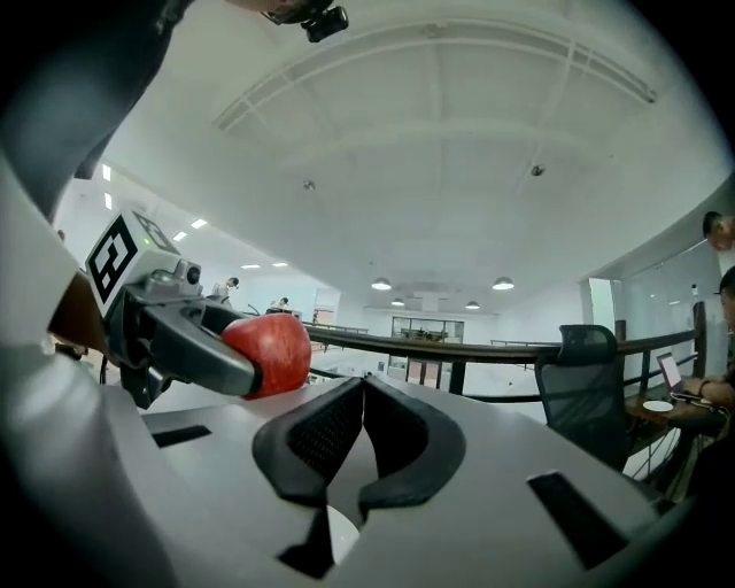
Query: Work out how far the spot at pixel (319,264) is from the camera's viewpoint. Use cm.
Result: About 491.7 centimeters from the camera.
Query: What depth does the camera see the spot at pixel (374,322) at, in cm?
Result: It's 679.8 centimeters away.
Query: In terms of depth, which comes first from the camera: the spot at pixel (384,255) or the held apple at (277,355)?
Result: Closer: the held apple at (277,355)
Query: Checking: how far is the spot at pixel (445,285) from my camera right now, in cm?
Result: 593.2 centimeters or so.
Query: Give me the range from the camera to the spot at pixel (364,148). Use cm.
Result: 216.6 centimeters, roughly.
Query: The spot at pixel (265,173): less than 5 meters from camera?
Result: Yes
